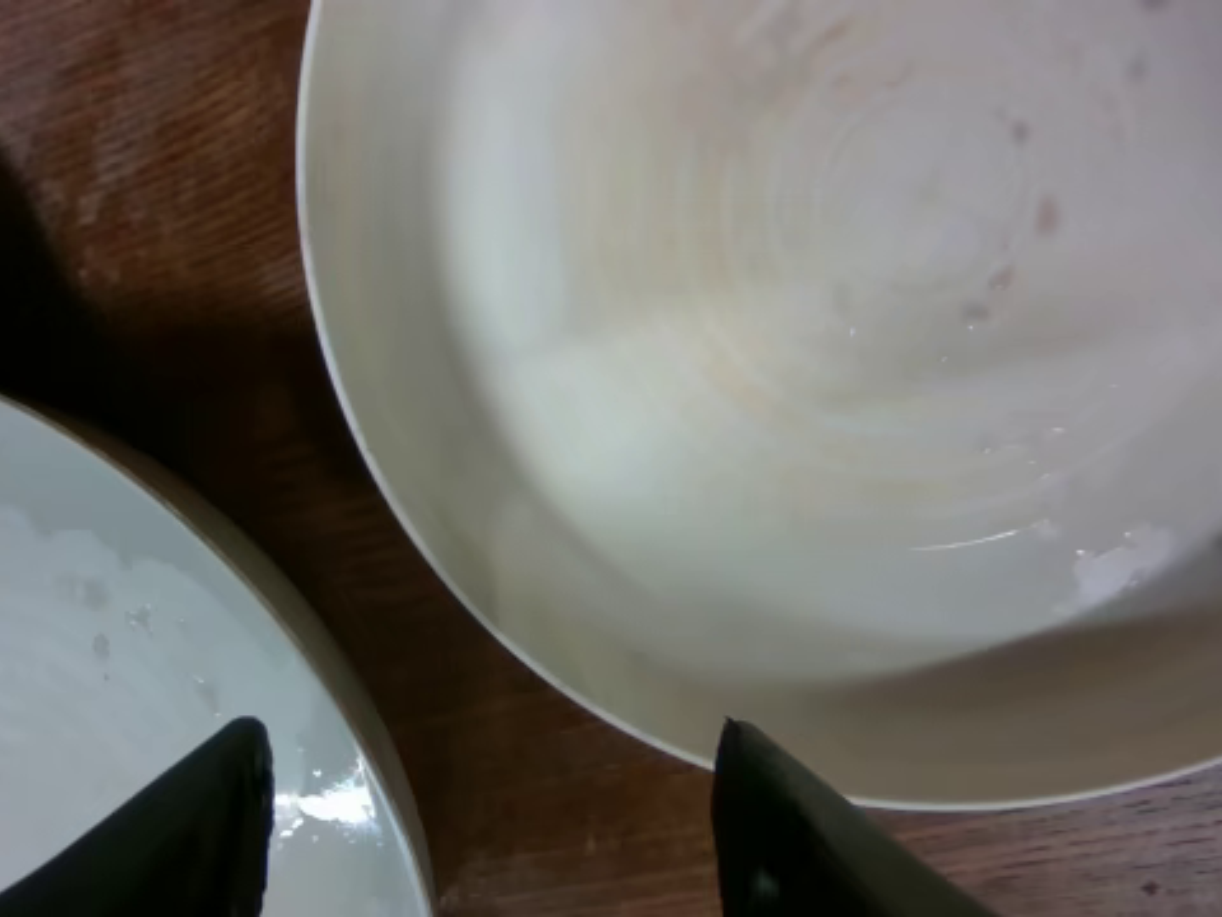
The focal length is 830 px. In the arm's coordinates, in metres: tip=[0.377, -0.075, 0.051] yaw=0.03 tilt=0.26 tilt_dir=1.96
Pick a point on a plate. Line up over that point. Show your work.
Plate: at (49, 622)
Going straight down, the gripper lands at: (516, 619)
Gap right in the picture ≈ -0.090 m
Gap up in the picture ≈ -0.009 m
Picture right, in the arm's axes = (cos(yaw), sin(yaw)) = (cos(0.03), sin(0.03)) = (1.000, 0.030)
Picture up, in the arm's axes = (-sin(yaw), cos(yaw)) = (-0.030, 1.000)
Move = gap right × picture right + gap up × picture up = -0.090 × (1.000, 0.030) + (-0.009) × (-0.030, 1.000) = (-0.090, -0.012) m
Target = tip + move = (0.377, -0.075) + (-0.090, -0.012) = (0.287, -0.087) m
Length of the move = √((-0.090)² + (-0.012)²) = 0.091 m
Lined up before the move (within 0.02 m)? 0.091 ≥ 0.02, so no
